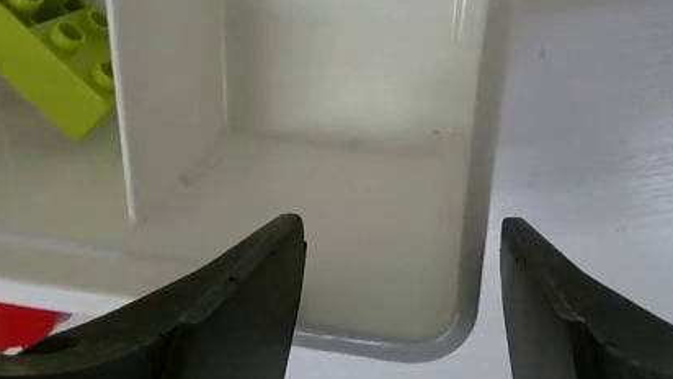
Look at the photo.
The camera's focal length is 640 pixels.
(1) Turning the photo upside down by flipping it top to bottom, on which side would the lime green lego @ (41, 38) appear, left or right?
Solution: Left
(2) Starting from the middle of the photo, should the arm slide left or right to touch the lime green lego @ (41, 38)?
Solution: Left
